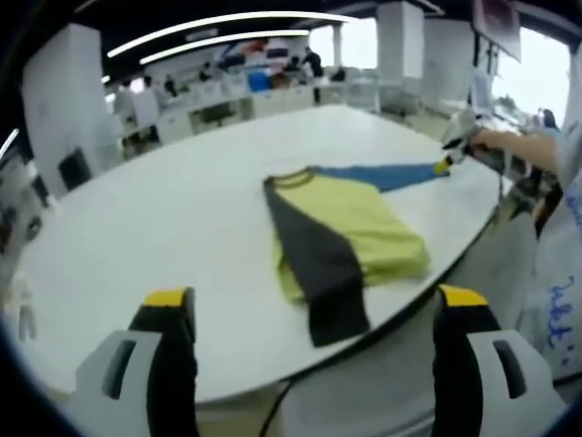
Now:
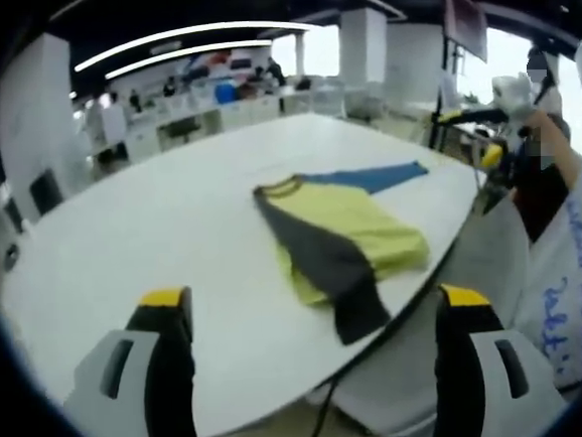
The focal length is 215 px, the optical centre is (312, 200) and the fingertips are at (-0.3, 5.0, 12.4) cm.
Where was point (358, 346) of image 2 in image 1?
[330, 351]
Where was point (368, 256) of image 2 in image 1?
[359, 258]
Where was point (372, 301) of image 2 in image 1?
[354, 306]
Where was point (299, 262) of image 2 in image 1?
[289, 256]
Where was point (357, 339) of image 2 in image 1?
[330, 343]
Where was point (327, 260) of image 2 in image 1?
[316, 257]
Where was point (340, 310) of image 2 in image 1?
[316, 311]
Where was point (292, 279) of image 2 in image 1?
[279, 272]
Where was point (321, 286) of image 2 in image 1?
[302, 283]
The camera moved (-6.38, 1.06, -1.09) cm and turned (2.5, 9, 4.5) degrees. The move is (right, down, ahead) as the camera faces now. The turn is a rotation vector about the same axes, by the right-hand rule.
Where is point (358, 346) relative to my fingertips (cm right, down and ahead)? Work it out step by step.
In image 1: (330, 351)
Lens distortion: too large to triangulate
Depth ≈ 24.7 cm
Right of the camera ≈ 6.6 cm
Down from the camera ≈ 20.7 cm
From the fingertips = (right, down, depth) - fingertips = (6.6, 20.7, 24.7) - (-0.3, 5.0, 12.4) = (6.9, 15.7, 12.3) cm
Is that point where the fingertips would close? no
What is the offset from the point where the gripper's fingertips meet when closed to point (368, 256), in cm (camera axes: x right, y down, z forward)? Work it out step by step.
In image 1: (359, 258)
Lens distortion: small
Corrected for the turn = (359, 258) rotated by (-2.5, -9, -4.5) degrees = (330, 264)
Shift in x = 330 - 368 = -38 px
Pixels from centre = 330 - 312 = 18 px
Depth = (focal length · move right - pixels from centre · move ahead) / shift = (215 · (-6.38) - 18 · (-1.09)) / (-38) = (-1371.7 - (-19.62)) / (-38) = -1352.08 / (-38) = 35.6 cm
Right of the camera ≈ 9.7 cm
Down from the camera ≈ 9.7 cm
From the fingertips = (right, down, depth) - fingertips = (9.7, 9.7, 35.6) - (-0.3, 5.0, 12.4) = (10.0, 4.7, 23.2) cm
Is that point where the fingertips would close? no
